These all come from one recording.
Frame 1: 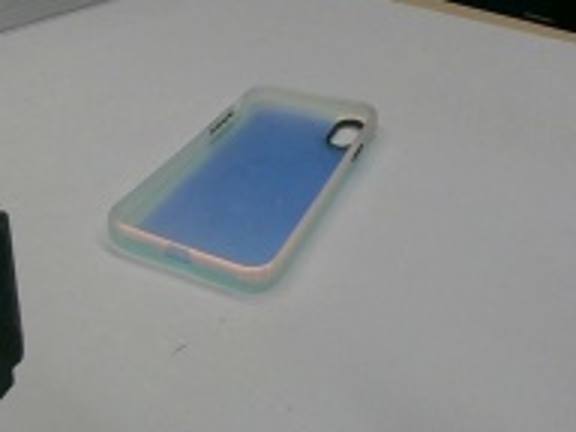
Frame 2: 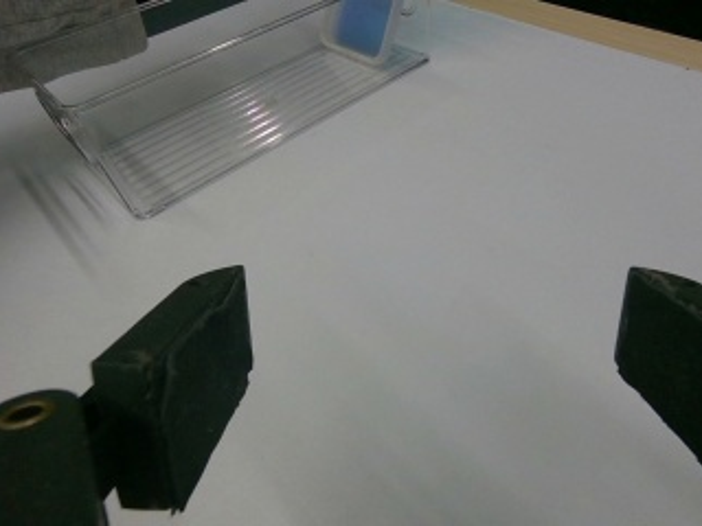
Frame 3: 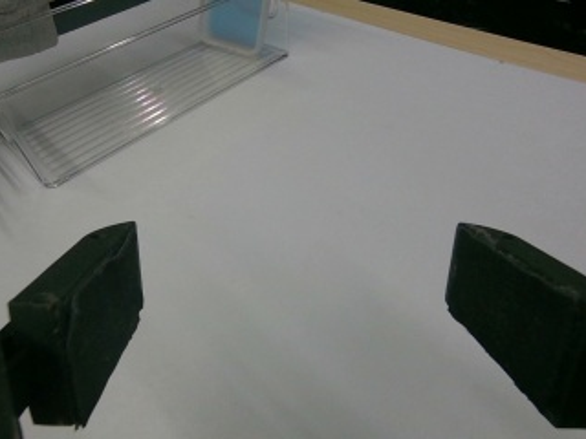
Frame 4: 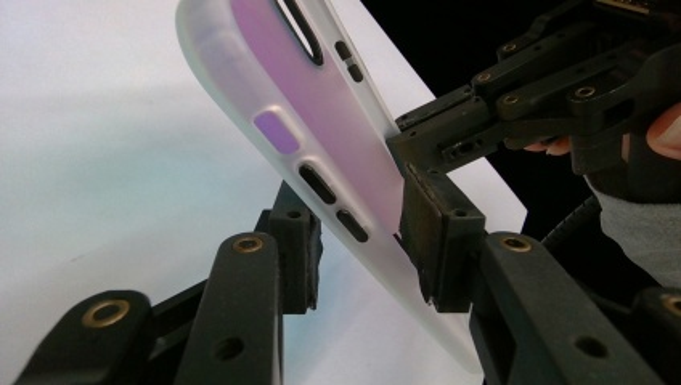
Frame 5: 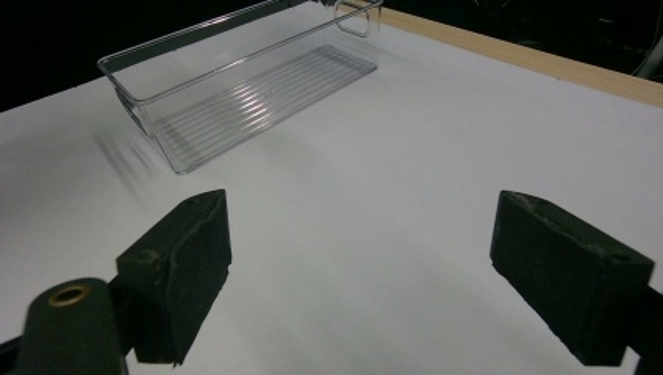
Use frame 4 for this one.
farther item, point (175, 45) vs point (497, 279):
point (175, 45)
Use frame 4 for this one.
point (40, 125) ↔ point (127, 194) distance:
4 cm
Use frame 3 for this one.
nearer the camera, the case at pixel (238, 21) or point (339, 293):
point (339, 293)
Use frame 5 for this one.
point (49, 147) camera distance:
32 cm
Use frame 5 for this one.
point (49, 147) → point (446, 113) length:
38 cm
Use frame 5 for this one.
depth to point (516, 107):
32 cm
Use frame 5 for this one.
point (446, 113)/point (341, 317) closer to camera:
point (341, 317)
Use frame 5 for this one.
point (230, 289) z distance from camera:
21 cm
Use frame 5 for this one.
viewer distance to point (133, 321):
6 cm
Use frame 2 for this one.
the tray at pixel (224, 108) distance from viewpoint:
36 cm
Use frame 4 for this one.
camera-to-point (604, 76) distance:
11 cm
